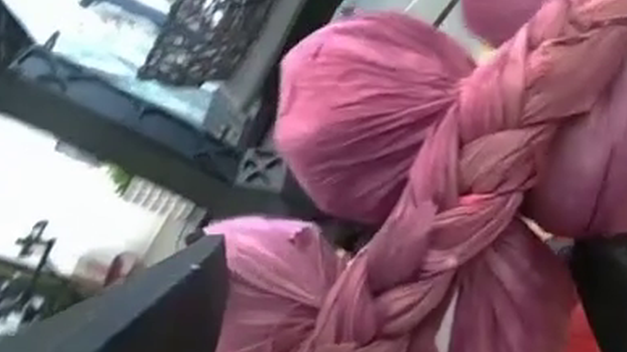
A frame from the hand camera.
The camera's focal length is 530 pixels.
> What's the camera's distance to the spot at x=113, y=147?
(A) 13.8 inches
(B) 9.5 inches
(A) 13.8 inches
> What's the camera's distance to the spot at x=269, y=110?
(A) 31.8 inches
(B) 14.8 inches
(A) 31.8 inches
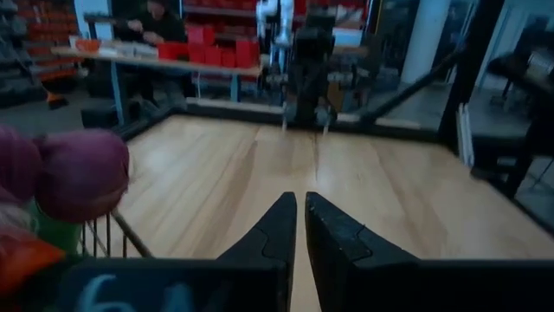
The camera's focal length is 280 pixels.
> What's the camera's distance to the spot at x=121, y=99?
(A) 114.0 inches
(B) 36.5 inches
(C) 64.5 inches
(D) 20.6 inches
(A) 114.0 inches
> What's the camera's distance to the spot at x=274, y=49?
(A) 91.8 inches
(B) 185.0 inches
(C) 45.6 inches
(A) 91.8 inches
